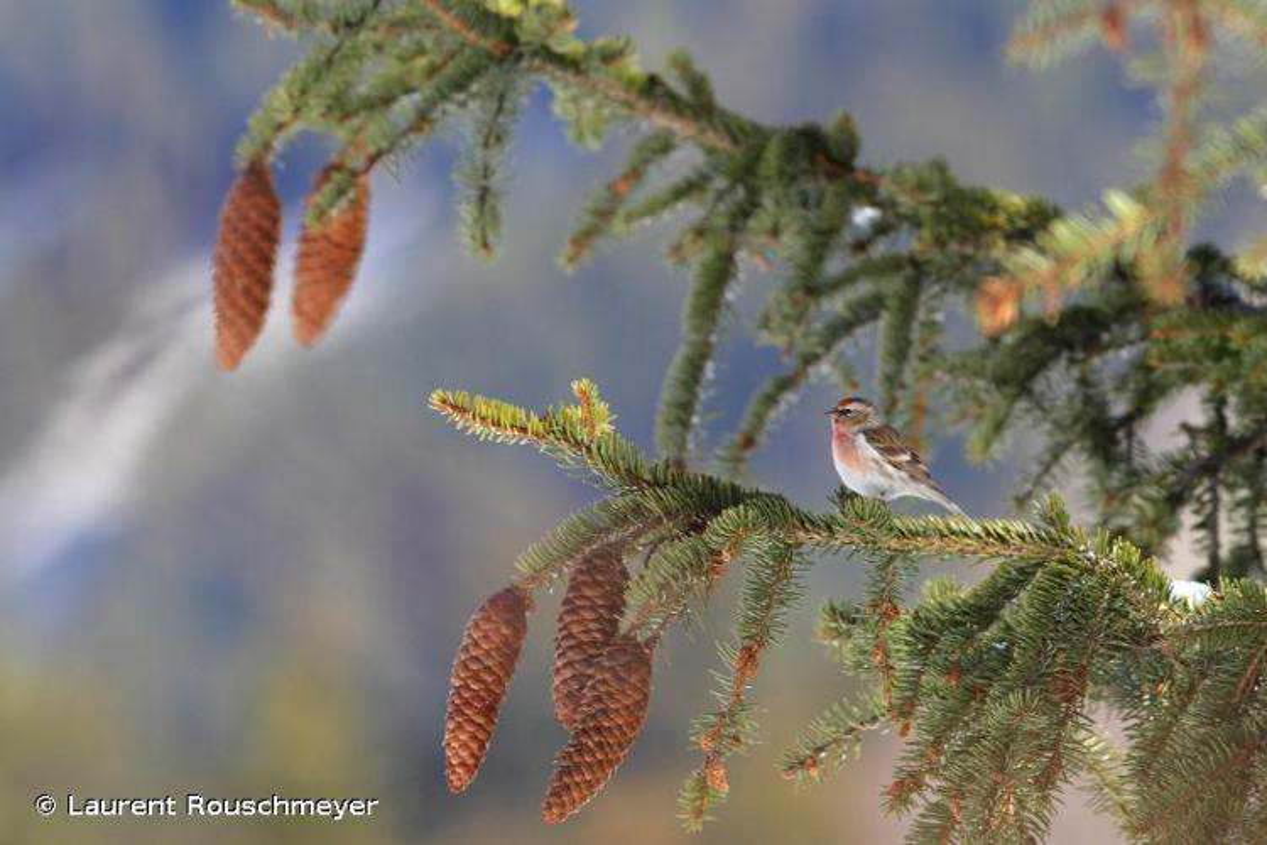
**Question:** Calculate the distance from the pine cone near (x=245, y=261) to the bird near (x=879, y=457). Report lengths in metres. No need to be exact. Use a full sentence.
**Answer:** The 3D distance between the pine cone near (x=245, y=261) and the bird near (x=879, y=457) comes to 0.5 metres.

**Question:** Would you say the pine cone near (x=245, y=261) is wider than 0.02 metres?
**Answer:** Yes

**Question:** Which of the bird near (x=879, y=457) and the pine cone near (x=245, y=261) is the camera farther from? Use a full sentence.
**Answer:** Given the bird near (x=879, y=457) and the pine cone near (x=245, y=261), the farther one from the lens is the bird.

